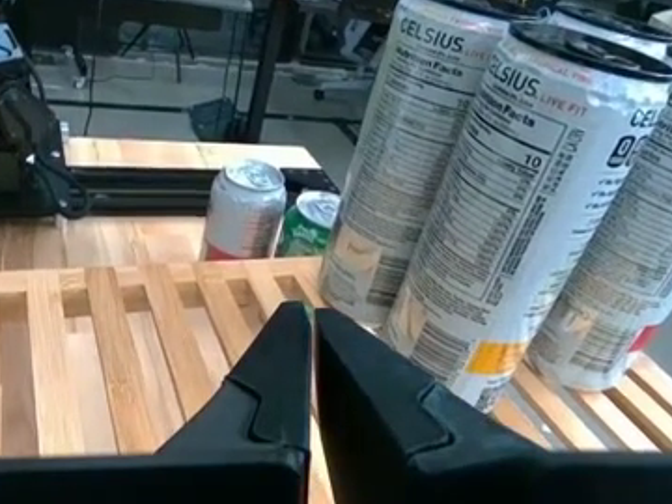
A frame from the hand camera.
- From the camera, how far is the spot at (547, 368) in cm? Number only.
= 31
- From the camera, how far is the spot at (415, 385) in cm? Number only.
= 8
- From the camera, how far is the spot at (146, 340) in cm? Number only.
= 27
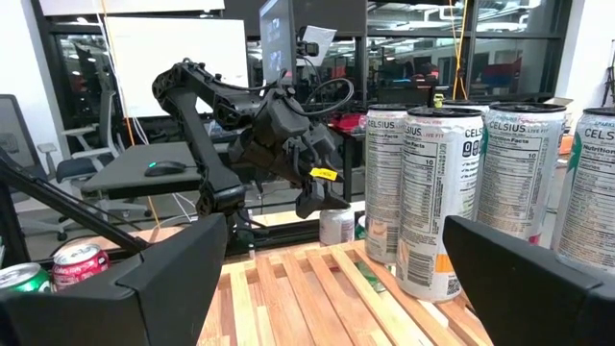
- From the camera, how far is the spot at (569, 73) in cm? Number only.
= 377
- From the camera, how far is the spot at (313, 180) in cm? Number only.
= 50
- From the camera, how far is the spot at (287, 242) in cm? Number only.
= 69
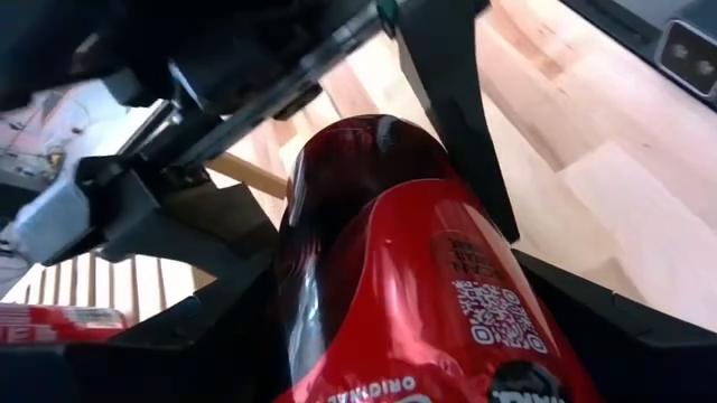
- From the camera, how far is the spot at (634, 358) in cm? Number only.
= 6
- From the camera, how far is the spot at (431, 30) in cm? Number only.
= 9
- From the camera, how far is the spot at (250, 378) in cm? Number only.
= 8
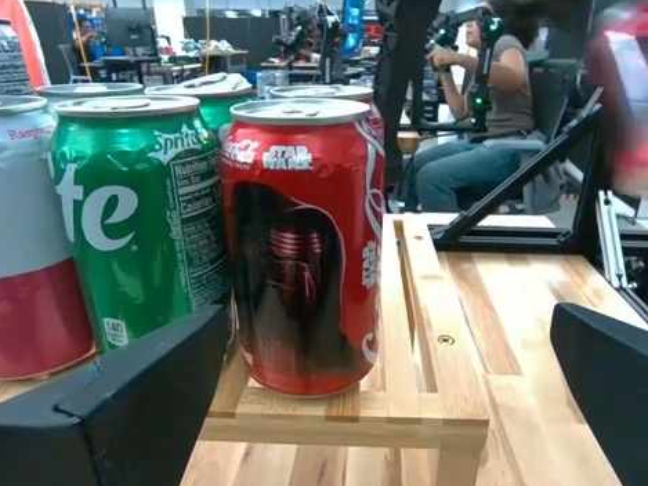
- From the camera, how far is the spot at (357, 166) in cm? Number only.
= 16
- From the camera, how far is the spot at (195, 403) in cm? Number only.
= 9
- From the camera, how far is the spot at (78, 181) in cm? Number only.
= 17
